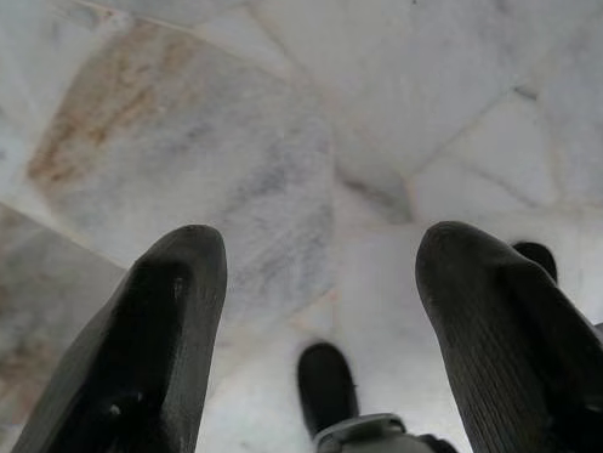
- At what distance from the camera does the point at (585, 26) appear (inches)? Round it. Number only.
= 26
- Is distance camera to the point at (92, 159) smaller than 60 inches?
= yes
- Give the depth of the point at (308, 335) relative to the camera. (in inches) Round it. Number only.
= 26
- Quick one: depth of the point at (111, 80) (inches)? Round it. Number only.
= 26
